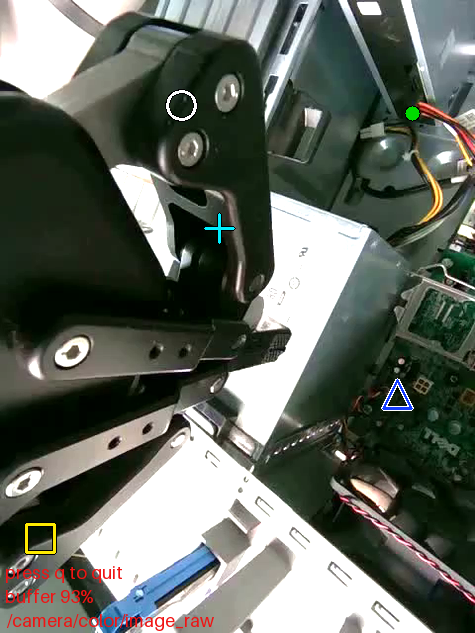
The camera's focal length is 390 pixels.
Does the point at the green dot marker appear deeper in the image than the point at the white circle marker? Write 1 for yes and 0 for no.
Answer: 1
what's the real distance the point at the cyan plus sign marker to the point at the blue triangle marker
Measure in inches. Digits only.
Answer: 10.1
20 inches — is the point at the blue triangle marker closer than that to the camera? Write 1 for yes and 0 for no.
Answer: 1
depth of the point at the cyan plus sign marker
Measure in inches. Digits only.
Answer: 3.9
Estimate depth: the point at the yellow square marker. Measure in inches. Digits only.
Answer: 3.1
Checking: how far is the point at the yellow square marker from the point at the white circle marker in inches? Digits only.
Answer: 3.5
